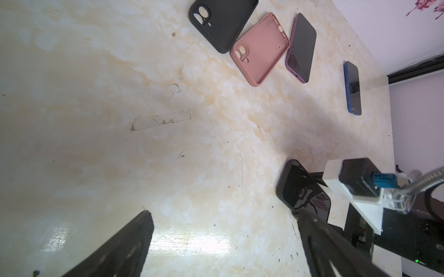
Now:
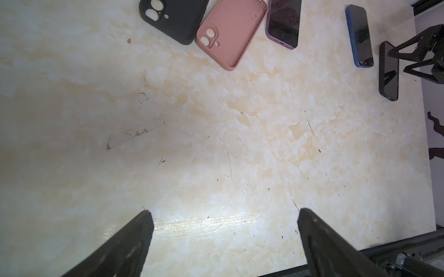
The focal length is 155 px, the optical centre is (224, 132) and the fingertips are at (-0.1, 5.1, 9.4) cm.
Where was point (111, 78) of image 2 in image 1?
[151, 62]
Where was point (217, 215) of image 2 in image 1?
[223, 224]
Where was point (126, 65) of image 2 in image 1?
[166, 55]
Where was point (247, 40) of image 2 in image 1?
[270, 65]
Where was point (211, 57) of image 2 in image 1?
[240, 70]
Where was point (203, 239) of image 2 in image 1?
[206, 248]
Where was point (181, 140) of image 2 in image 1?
[203, 138]
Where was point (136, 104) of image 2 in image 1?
[168, 93]
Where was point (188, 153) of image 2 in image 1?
[207, 154]
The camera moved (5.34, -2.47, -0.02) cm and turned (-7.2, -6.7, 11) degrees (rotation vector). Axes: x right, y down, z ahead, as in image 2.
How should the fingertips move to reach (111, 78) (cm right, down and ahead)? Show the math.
In image 1: (151, 62)
Lens distortion: small
Corrected for the turn = (151, 62) rotated by (7.2, 6.7, -11) degrees = (155, 56)
Parallax in x = 155 - 111 = 44 px
Pixels from centre = 155 - 224 = -69 px
Depth = (focal length * move right - pixels from centre * move ahead) / parallax = (155 * 5.34 - (-69) * (-0.02)) / 44 = (827.7 - 1.38) / 44 = 826.32 / 44 = 18.8 cm
Right of the camera ≈ -13.7 cm
Down from the camera ≈ -6.1 cm
Offset = (right, down, depth) - fingertips = (-13.7, -6.1, 18.8) - (-0.1, 5.1, 9.4) = (-13.6, -11.2, 9.4) cm
Between the fingers? no
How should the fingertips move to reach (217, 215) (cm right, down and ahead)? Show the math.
In image 1: (223, 224)
Lens distortion: small
Corrected for the turn = (223, 224) rotated by (7.2, 6.7, -11) degrees = (256, 197)
Parallax in x = 256 - 217 = 39 px
Pixels from centre = 256 - 224 = 32 px
Depth = (focal length * move right - pixels from centre * move ahead) / parallax = (155 * 5.34 - 32 * (-0.02)) / 39 = (827.7 - (-0.64)) / 39 = 828.34 / 39 = 21.2 cm
Right of the camera ≈ -1.0 cm
Down from the camera ≈ 10.6 cm
Offset = (right, down, depth) - fingertips = (-1.0, 10.6, 21.2) - (-0.1, 5.1, 9.4) = (-0.9, 5.5, 11.8) cm
Between the fingers? no
